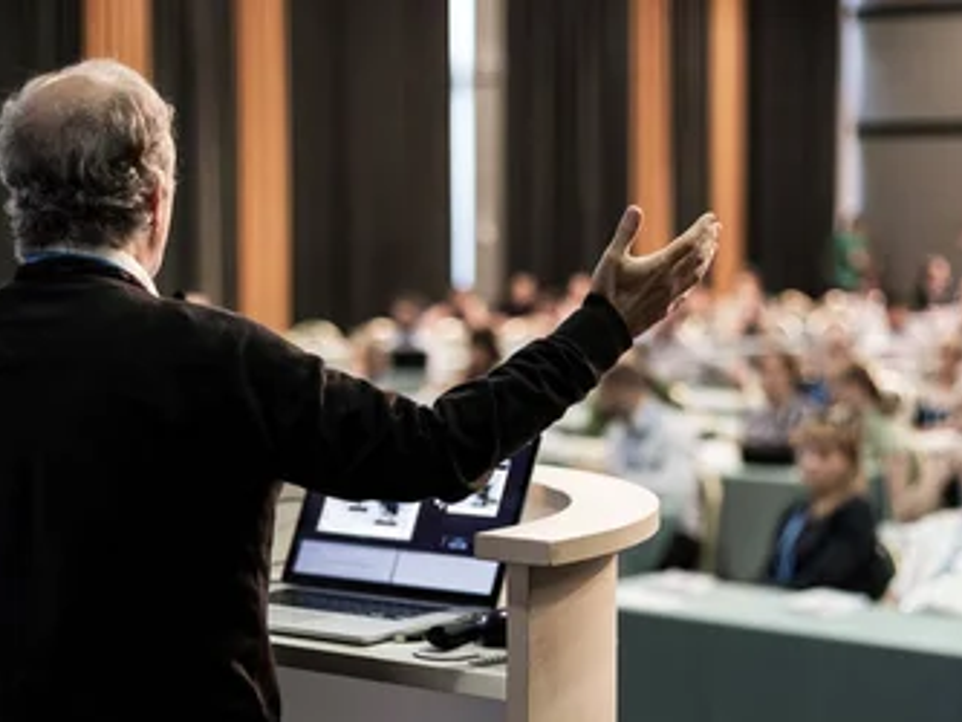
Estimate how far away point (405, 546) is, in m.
2.387
